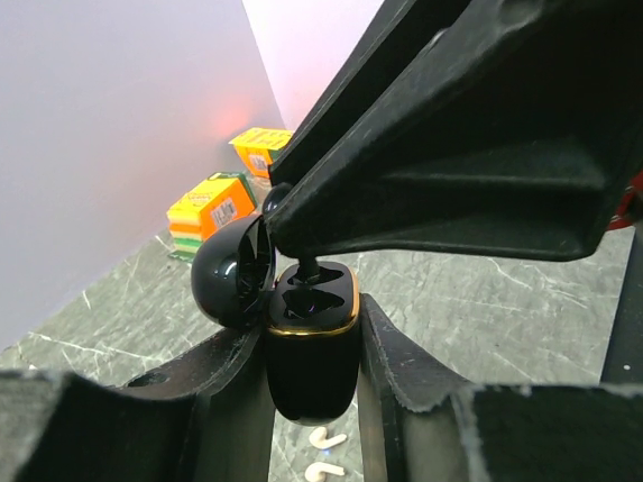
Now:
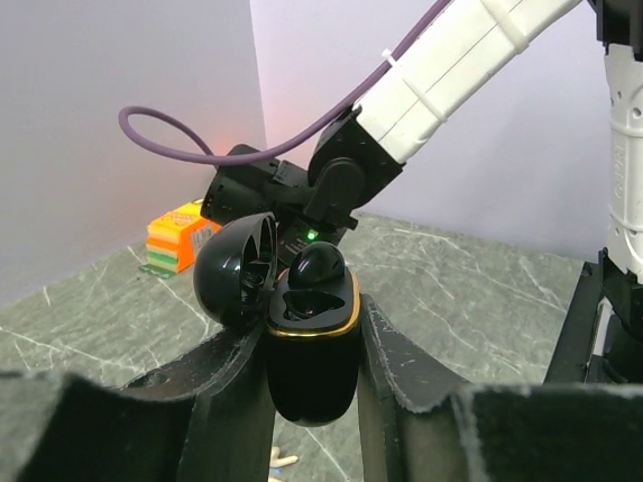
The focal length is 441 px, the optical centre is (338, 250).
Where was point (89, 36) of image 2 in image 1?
[61, 24]
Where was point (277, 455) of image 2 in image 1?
[325, 436]
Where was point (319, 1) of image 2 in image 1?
out of view
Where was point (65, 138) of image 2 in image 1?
[66, 139]
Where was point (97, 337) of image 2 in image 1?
[136, 334]
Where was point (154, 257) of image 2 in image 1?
[180, 243]
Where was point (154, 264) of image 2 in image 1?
[181, 250]
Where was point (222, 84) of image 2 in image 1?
[215, 47]
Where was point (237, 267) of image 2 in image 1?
moved
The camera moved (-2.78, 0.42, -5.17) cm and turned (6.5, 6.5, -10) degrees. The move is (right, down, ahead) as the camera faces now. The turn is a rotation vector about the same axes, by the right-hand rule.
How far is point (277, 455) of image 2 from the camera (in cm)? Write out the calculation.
Match in image 1: (325, 436)
Lens distortion: small
Corrected for the turn = (325, 436) rotated by (-6.5, -6.5, 10) degrees = (233, 491)
Shift in x = 233 − 277 = -44 px
Pixels from centre = 233 − 338 = -105 px
Depth = (focal length × move right − pixels from centre × move ahead) / shift = (441 × (-2.78) − (-105) × (-5.17)) / (-44) = (-1225.98 − 542.85) / (-44) = -1768.83 / (-44) = 40.2 cm
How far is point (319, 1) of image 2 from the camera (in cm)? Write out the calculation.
Match in image 1: out of view, so can't triangulate
Estimated depth ≈ 78.3 cm
